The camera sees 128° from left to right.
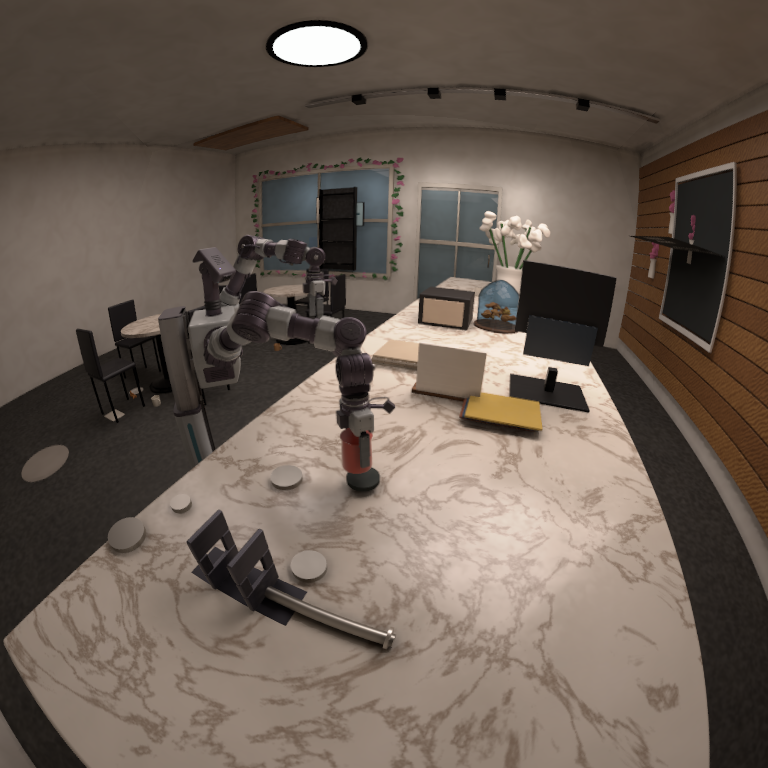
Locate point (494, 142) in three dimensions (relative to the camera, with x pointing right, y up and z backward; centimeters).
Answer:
(181.4, 396.5, -445.3)

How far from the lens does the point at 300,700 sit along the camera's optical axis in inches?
14.80

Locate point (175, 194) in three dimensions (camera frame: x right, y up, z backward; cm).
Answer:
(-391.2, 355.6, -491.2)

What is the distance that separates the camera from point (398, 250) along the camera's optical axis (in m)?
5.733

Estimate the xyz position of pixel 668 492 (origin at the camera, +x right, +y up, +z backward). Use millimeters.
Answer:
(2205, -841, -1917)

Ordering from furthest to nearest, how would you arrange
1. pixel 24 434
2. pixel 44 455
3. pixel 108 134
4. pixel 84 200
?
pixel 84 200 > pixel 108 134 > pixel 24 434 > pixel 44 455

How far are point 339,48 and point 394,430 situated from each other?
3.483m

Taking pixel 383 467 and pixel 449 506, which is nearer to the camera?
pixel 449 506

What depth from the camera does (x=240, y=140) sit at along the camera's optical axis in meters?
4.763

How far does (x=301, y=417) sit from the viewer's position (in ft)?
3.918

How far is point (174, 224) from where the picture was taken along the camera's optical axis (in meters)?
5.127

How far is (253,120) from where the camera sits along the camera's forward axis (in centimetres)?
400.3

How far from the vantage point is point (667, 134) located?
99.04 inches

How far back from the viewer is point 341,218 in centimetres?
561.3

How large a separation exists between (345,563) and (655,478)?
8.883 feet

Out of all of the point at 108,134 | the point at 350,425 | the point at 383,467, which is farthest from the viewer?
the point at 108,134

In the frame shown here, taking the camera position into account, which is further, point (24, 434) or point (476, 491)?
point (24, 434)

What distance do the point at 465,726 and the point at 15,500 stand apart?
326.5 cm

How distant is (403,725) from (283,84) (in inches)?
196.33

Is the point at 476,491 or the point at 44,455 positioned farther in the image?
the point at 44,455

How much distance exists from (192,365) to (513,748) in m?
1.407

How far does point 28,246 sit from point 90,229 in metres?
1.118

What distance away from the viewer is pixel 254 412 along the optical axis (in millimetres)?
2944
